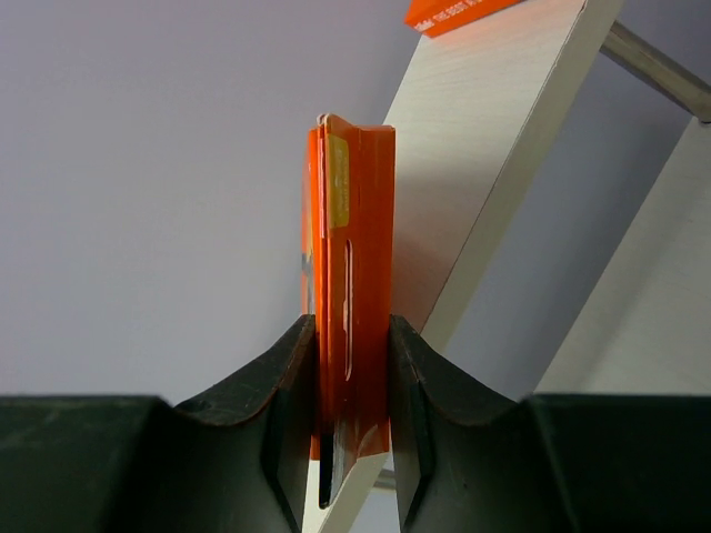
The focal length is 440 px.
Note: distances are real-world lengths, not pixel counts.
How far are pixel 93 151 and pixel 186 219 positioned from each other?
0.290 feet

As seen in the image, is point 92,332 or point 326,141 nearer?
point 326,141

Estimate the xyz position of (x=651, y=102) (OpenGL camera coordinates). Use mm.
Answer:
(292, 159, -424)

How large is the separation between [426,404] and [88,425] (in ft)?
0.178

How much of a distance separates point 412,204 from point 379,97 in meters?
0.183

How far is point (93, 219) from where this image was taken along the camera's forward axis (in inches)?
14.45

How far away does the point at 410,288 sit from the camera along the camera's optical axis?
21.1 centimetres

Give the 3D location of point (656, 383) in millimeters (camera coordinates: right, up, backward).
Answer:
(257, -101, -367)

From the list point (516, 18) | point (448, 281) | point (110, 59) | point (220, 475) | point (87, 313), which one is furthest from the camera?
point (87, 313)

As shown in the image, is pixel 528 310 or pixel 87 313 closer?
pixel 87 313

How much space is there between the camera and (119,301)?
39.1 cm

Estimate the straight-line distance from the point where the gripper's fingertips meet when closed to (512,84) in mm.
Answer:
129

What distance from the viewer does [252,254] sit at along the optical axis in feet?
1.327

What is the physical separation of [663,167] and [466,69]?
311mm

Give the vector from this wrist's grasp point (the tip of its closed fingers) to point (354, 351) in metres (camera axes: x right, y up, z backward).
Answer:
(0.003, -0.006, 0.024)

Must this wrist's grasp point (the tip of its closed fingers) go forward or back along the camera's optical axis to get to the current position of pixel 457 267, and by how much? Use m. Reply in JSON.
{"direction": "forward", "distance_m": 0.036}

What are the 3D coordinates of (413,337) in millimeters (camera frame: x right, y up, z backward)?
(16, -20, -119)

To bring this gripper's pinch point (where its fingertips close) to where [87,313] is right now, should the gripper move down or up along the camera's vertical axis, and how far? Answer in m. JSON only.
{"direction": "down", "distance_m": 0.025}

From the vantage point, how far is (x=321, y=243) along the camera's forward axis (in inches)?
4.22

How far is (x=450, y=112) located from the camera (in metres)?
0.241

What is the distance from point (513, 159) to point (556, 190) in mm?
293

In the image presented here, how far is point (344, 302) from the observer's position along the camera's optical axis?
0.387 feet

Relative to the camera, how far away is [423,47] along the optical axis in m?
0.326

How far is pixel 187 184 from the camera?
375 mm

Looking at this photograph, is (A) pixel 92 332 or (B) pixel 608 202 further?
(B) pixel 608 202

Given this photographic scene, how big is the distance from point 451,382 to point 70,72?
38.3 centimetres

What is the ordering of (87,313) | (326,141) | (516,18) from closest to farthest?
(326,141), (516,18), (87,313)
